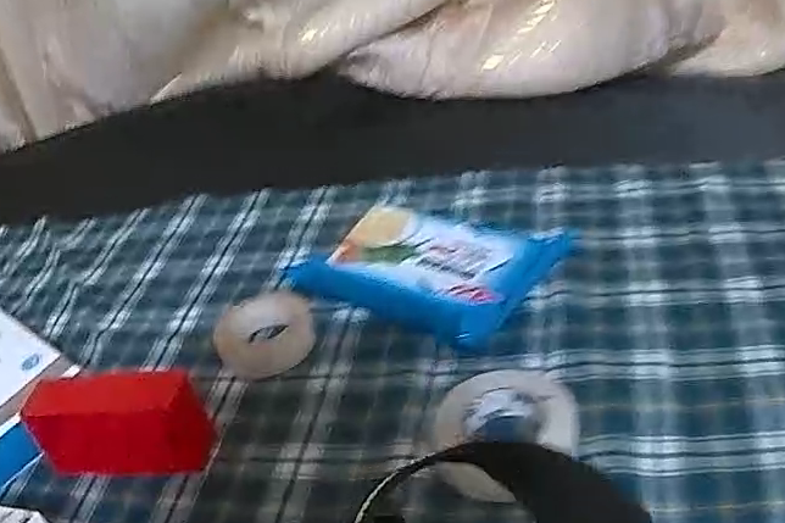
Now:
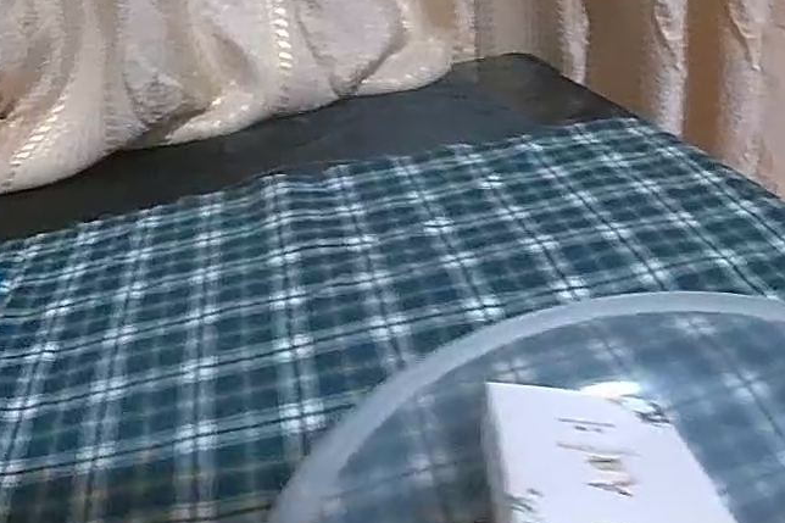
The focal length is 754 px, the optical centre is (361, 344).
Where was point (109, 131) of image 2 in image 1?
[628, 47]
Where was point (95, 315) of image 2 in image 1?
[709, 318]
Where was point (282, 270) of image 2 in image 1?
out of view
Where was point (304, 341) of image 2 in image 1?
out of view
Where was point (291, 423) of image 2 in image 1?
out of view
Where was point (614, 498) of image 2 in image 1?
out of view
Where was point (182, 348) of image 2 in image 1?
out of view
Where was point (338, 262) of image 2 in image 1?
out of view
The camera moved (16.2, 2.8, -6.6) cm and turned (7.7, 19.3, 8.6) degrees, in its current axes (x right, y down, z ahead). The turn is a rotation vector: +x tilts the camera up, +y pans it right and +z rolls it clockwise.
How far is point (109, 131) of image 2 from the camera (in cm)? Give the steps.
Match in image 1: (628, 47)
Lens distortion: too large to triangulate
Depth: about 47.7 cm
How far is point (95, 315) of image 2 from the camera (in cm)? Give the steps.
Match in image 1: (709, 318)
Lens distortion: too large to triangulate
Depth: about 34.3 cm
